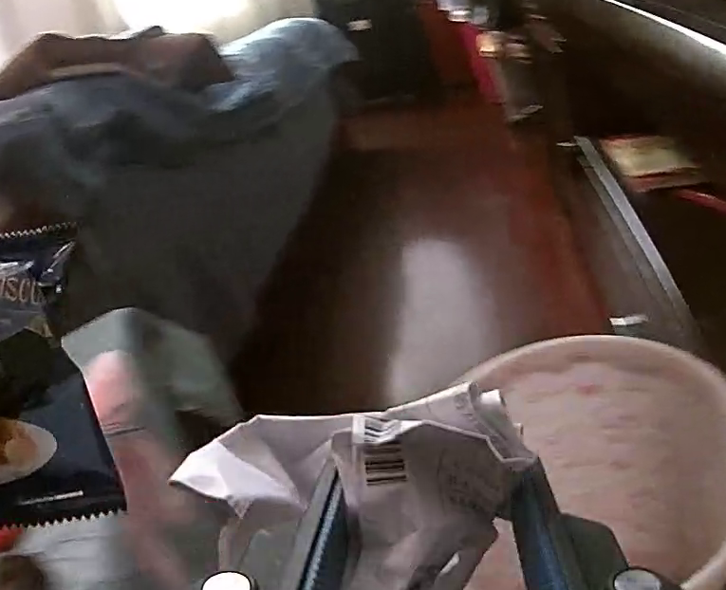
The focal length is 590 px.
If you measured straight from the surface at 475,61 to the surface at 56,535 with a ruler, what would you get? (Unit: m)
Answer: 2.451 m.
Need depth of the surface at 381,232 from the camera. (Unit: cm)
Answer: 168.0 cm.
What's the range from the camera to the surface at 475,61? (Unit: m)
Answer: 2.348 m.
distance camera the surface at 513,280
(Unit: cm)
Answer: 128.7 cm.
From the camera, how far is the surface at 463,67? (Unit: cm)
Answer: 261.6 cm.
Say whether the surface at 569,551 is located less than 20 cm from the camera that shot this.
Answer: Yes.
